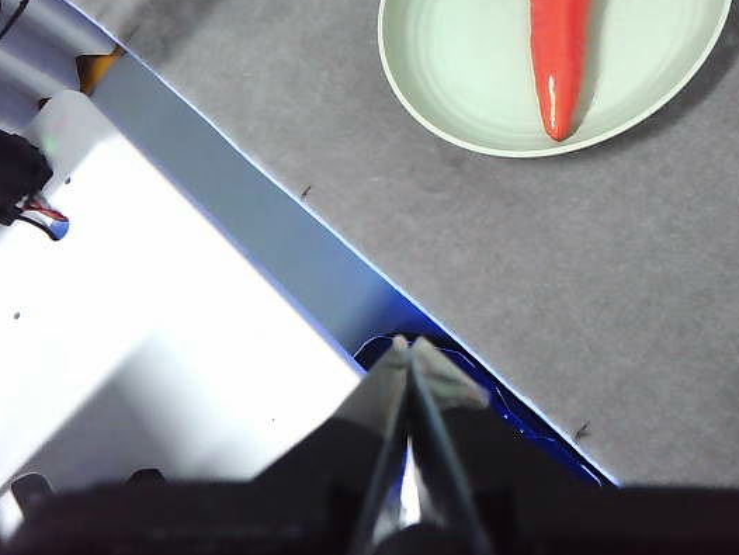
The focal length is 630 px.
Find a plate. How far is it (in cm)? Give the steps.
Location: (654, 28)
Opposite edges: (378, 29), (721, 29)
Apparent size = 721 - 378 = 343 px
Physical size ~ 19.6 cm
Distance = focal length * physical size / apparent size = 630 * 19.6 / 343 = 36.0 cm
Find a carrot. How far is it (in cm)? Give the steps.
Location: (559, 2)
Opposite edges: (530, 19), (587, 22)
Apparent size = sqrt((587 - 530)**2 + (22 - 19)**2) = 57 px
Physical size ~ 3.2 cm
Distance = focal length * physical size / apparent size = 630 * 3.2 / 57 = 35.4 cm
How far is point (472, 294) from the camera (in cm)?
35.4
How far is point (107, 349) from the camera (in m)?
0.43
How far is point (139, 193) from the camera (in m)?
0.46
